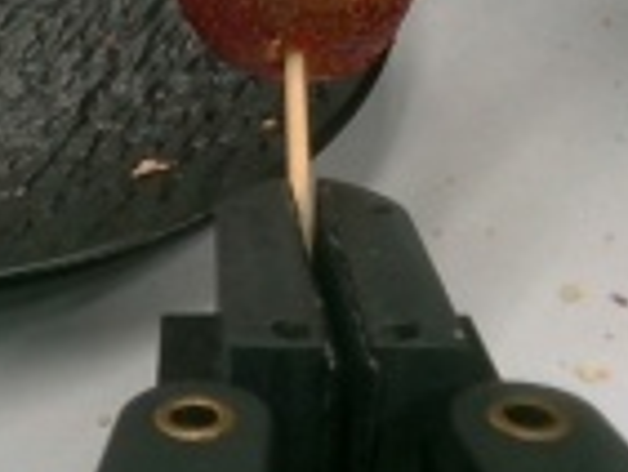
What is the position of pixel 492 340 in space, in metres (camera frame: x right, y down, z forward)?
(0.033, 0.020, 0.188)

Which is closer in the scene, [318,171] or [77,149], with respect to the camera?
[77,149]

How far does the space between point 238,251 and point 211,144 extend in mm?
104

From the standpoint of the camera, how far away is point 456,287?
19.7cm

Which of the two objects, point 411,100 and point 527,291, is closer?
point 527,291

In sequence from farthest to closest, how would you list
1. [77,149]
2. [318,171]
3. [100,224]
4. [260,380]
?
[318,171]
[77,149]
[100,224]
[260,380]

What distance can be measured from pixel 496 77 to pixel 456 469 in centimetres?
18.7

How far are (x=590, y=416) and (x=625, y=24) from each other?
21.6cm

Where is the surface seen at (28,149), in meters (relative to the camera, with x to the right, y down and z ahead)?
(-0.059, -0.018, 0.194)

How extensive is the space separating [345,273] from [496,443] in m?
0.025

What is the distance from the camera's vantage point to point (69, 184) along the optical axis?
0.183m

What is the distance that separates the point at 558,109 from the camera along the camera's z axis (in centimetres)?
23.9

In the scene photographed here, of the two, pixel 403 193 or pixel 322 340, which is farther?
pixel 403 193

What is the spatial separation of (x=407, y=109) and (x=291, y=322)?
0.519 feet

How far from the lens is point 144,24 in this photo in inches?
9.04

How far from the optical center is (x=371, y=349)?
77mm

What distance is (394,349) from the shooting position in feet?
0.252

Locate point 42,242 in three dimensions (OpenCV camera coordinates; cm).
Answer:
(-4.8, 0.1, 16.5)

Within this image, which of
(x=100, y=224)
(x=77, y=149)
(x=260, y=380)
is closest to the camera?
(x=260, y=380)

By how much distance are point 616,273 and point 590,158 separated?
3.5 centimetres

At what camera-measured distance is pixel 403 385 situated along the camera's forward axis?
7.7 cm

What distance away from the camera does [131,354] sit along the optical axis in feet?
0.580

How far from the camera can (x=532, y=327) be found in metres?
0.192
